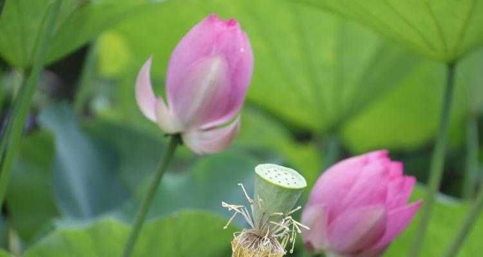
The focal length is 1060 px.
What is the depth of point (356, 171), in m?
0.944
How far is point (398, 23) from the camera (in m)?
1.043
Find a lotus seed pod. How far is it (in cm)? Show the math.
Location: (275, 193)
Edges: (260, 227), (286, 167)
Size in the image = √((286 − 260)² + (227 − 167)²) = 65 px
Physical size ≈ 4.8 cm
Depth = focal length × physical size ÷ size in the image = 1060 × 4.8 ÷ 65 = 78.3 cm
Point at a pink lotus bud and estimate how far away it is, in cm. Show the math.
Location: (201, 86)
Edges: (183, 141), (231, 19)
Size in the image = √((231 − 183)² + (141 − 19)²) = 131 px
Physical size ≈ 11.6 cm
Depth = focal length × physical size ÷ size in the image = 1060 × 11.6 ÷ 131 = 93.9 cm
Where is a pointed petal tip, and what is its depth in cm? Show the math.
Location: (145, 92)
Edges: (147, 59), (148, 118)
Size in the image = √((148 − 147)² + (118 − 59)²) = 59 px
Physical size ≈ 5.4 cm
Depth = focal length × physical size ÷ size in the image = 1060 × 5.4 ÷ 59 = 97.0 cm
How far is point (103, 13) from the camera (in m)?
1.073
